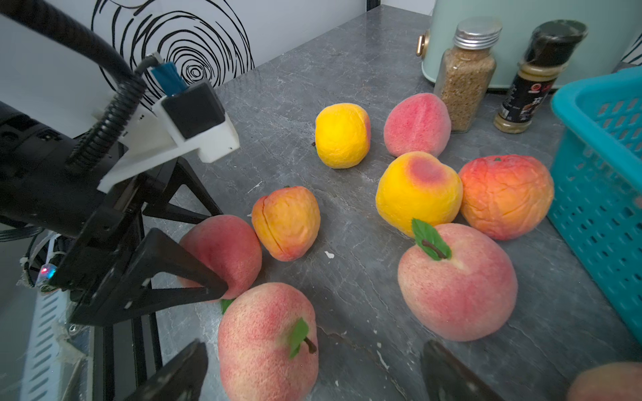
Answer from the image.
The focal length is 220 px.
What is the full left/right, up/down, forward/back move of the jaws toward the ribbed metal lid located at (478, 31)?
16.7 cm right, 13.0 cm up and 21.8 cm forward, relative to the hand.

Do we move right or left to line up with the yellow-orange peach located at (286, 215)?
Left for the yellow-orange peach located at (286, 215).

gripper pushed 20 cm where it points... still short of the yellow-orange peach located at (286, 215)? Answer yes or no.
no

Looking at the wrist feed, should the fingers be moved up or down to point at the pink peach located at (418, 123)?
Go up.

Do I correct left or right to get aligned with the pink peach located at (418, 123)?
Looks like right.

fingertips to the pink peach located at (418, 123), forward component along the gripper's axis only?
19.3 cm ahead.

